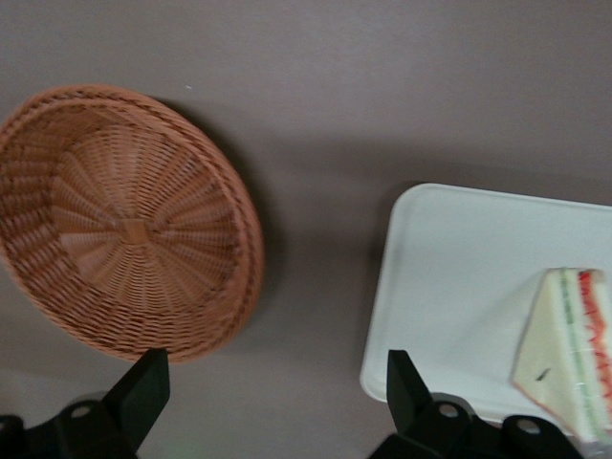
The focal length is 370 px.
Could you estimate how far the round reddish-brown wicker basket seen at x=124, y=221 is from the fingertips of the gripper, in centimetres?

31.9 cm

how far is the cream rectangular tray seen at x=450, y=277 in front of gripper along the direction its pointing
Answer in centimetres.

21.7 cm

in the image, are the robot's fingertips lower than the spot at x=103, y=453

No

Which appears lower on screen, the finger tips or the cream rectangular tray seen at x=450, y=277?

The finger tips

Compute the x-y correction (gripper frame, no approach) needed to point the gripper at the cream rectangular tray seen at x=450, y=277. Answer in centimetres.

Right by 16.1 cm, down by 2.9 cm

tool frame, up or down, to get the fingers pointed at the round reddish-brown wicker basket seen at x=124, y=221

Up

